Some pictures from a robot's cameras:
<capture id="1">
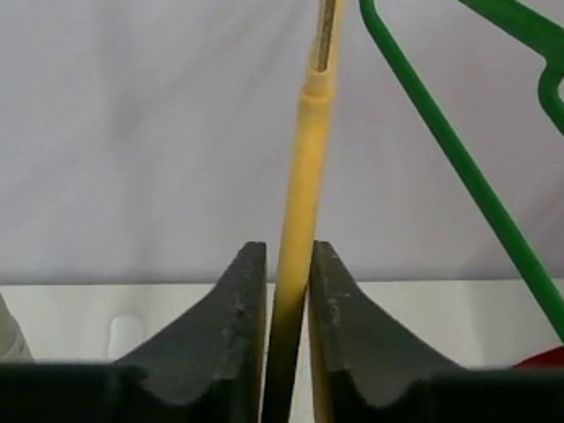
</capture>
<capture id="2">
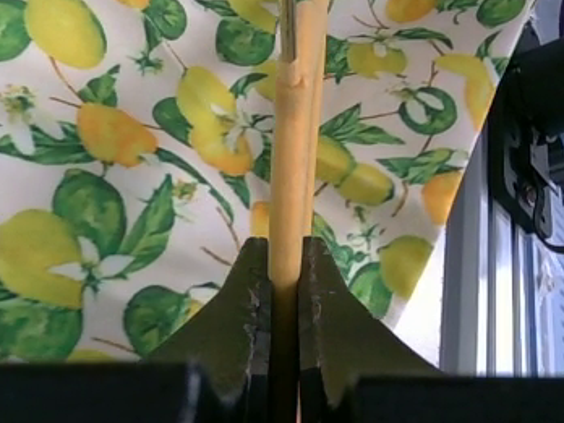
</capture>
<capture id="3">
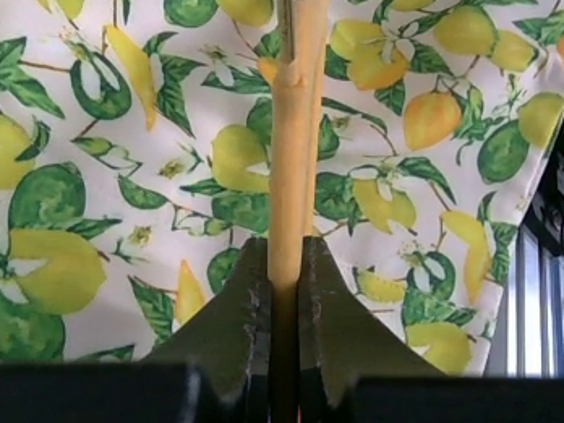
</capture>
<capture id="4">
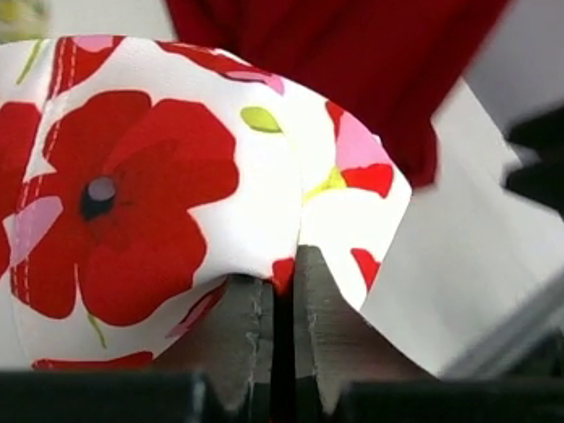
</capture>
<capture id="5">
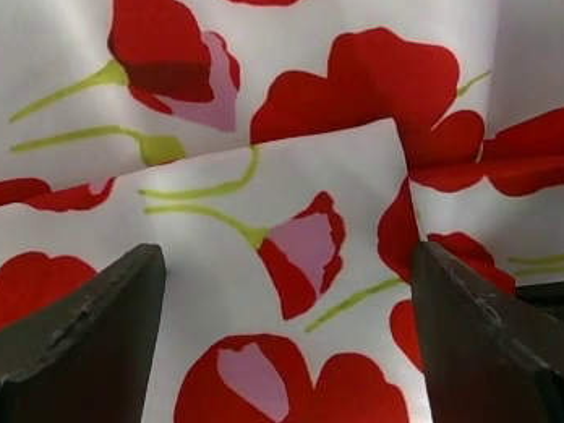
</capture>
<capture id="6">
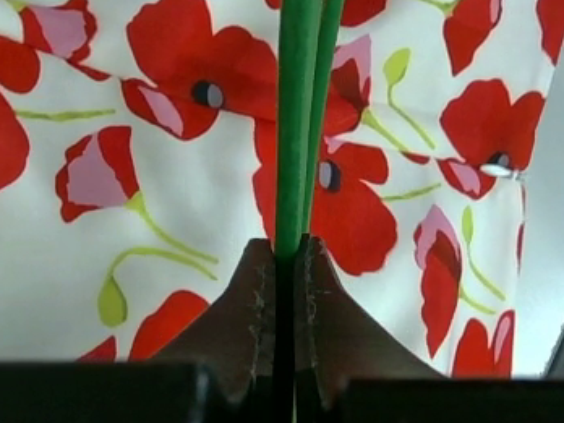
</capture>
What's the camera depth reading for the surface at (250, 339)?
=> From where the picture was taken, the surface at (250, 339) is about 8.9 centimetres away.
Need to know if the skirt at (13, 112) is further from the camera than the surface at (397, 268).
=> No
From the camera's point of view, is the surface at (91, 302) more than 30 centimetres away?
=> No
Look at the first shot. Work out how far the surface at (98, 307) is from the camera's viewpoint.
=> The surface at (98, 307) is at a depth of 61.3 centimetres.
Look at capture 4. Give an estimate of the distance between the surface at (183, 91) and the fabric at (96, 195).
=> The distance from the surface at (183, 91) to the fabric at (96, 195) is 3.0 centimetres.
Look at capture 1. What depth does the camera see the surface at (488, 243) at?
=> The distance between the lens and the surface at (488, 243) is 61.4 centimetres.
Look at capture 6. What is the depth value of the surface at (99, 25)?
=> The range from the camera to the surface at (99, 25) is 17.8 centimetres.
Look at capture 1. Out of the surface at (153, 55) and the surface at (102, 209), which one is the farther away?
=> From the camera's viewpoint, the farther of the surface at (153, 55) and the surface at (102, 209) is the surface at (102, 209).
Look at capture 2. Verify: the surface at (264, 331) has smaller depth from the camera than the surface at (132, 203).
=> Yes
